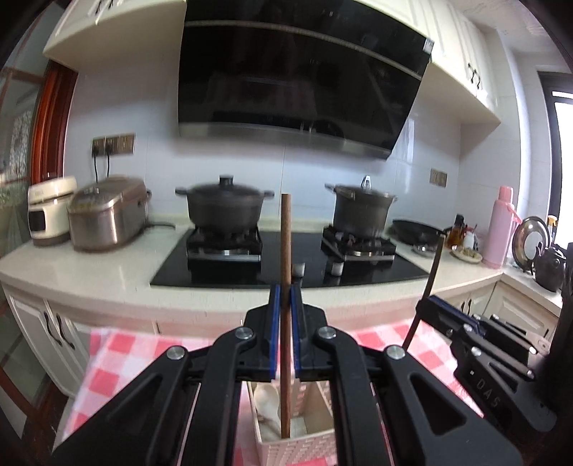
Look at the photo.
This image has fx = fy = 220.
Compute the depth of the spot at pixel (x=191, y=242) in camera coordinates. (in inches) About 22.3 in
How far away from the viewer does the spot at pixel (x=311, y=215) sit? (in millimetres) About 1017 mm
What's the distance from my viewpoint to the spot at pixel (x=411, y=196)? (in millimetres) About 1107 mm
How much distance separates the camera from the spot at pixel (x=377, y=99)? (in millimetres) About 691 mm
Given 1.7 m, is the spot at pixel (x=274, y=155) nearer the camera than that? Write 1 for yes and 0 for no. 1
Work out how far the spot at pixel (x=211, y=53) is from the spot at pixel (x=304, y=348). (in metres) About 0.802 m
